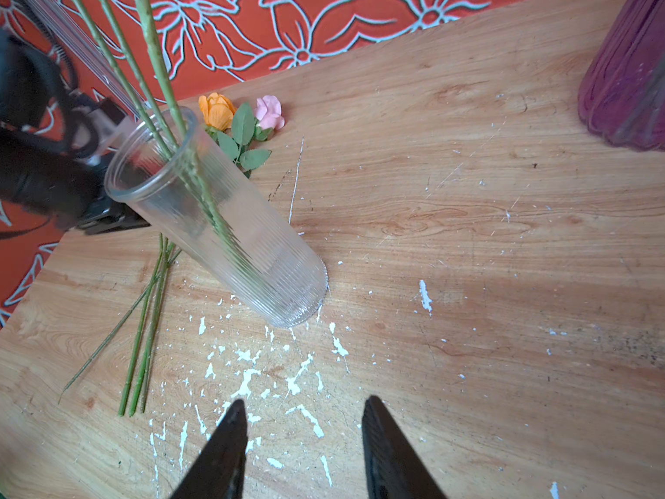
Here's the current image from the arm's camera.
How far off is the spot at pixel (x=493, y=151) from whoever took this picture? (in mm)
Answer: 321
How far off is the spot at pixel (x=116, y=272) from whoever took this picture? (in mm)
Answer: 449
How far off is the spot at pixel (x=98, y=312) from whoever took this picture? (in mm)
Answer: 418
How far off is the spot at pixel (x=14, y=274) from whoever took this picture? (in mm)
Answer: 543
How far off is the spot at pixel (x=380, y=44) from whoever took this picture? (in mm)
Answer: 489
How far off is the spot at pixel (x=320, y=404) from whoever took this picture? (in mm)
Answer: 259
